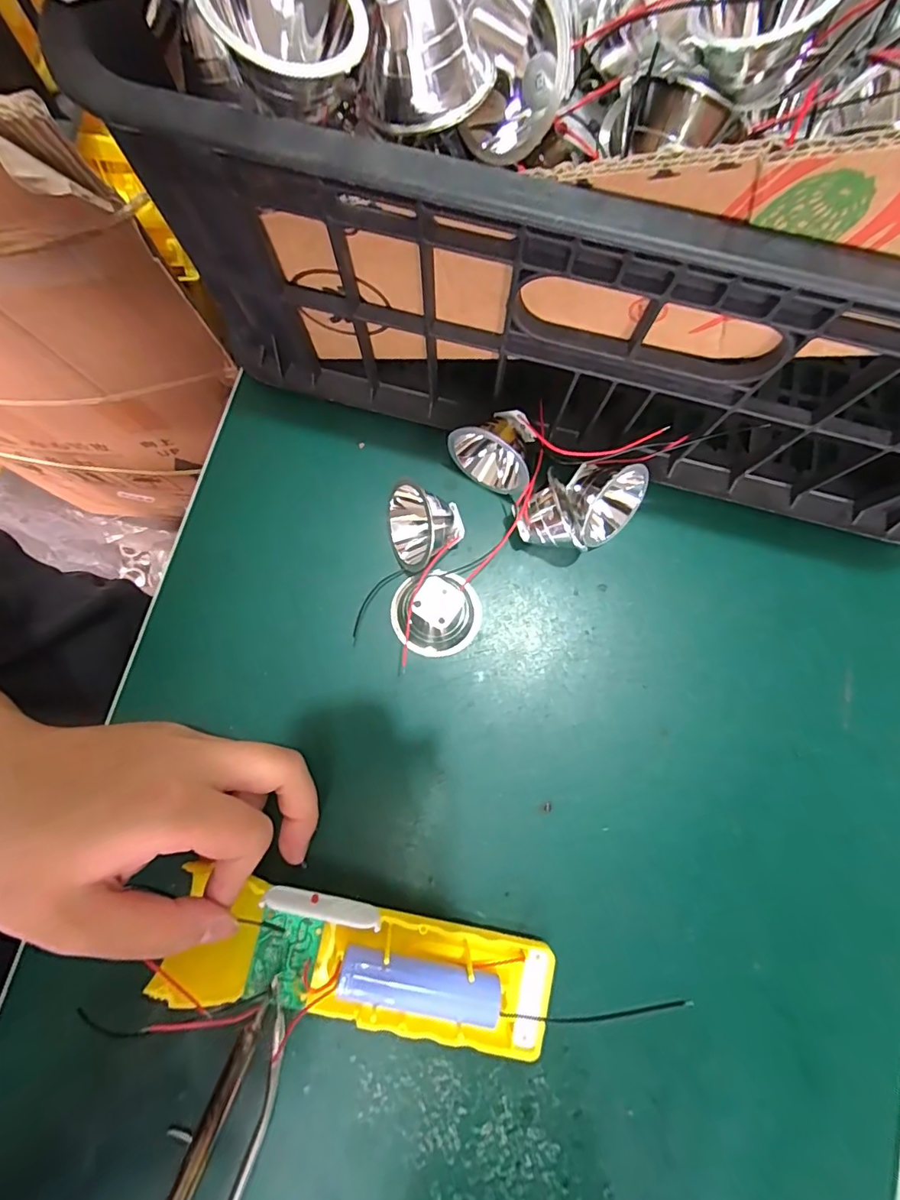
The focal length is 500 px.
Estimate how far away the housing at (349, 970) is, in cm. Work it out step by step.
Opposite edges: (162, 962), (546, 1019)
Real span ≈ 16.4 cm
Span in pixels = √((546 - 162)² + (1019 - 962)²) = 388 px
Distance from the camera = focal length · real span / span in pixels = 500 · 16.4 / 388 = 21.1 cm
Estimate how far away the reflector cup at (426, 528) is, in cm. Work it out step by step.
Opposite edges: (413, 483), (413, 575)
Real span ≈ 4.6 cm
Span in pixels = 575 - 483 = 92 px
Distance from the camera = focal length · real span / span in pixels = 500 · 4.6 / 92 = 25.0 cm
